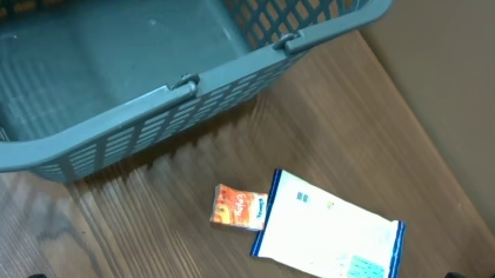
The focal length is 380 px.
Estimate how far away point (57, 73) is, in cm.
50.0
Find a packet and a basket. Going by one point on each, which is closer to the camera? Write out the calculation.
Packet: at (326, 237), depth ≈ 56.6 cm
Basket: at (57, 53), depth ≈ 50.7 cm
Depths: 50.7 < 56.6
Answer: basket
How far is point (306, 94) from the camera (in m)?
0.661
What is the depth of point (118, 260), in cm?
48.7
